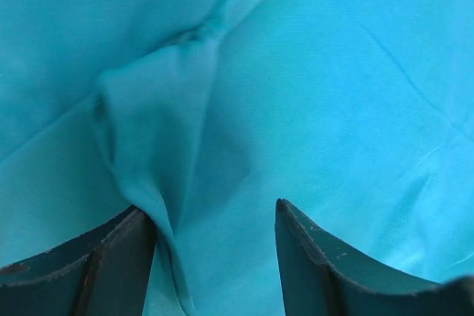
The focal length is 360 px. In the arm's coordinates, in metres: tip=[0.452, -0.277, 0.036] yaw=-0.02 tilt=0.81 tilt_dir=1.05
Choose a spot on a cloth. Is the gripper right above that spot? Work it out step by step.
Cloth: pixel (196, 82)
Spot straight below the gripper: (202, 196)
Offset right in the picture ~ -0.007 m
Offset up in the picture ~ 0.050 m
Picture right, in the arm's axes = (cos(yaw), sin(yaw)) = (cos(-0.02), sin(-0.02)) = (1.000, -0.020)
Picture up, in the arm's axes = (-sin(yaw), cos(yaw)) = (0.020, 1.000)
Move = offset right * picture right + offset up * picture up = -0.007 * (1.000, -0.020) + 0.050 * (0.020, 1.000) = (-0.006, 0.050) m
Goal = tip + move = (0.452, -0.277) + (-0.006, 0.050) = (0.446, -0.227) m
Length of the move = sqrt((-0.006)**2 + 0.050**2) = 0.050 m
Lined up (within 0.02 m)? 0.050 >= 0.02, so no
